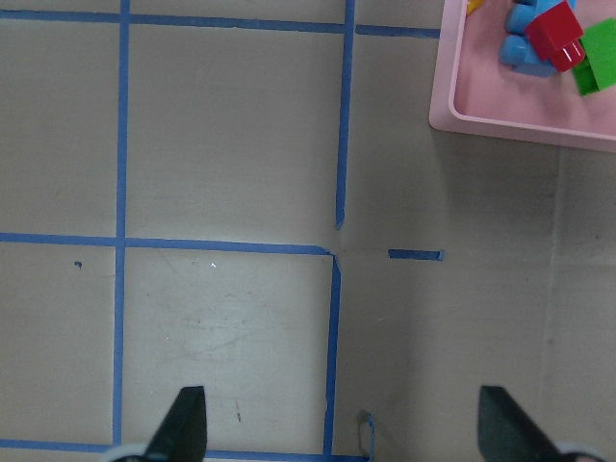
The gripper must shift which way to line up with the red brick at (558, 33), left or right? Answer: Right.
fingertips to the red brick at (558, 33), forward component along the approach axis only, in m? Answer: 0.284 m.
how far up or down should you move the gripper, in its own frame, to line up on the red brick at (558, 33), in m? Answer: Up: 0.214 m.
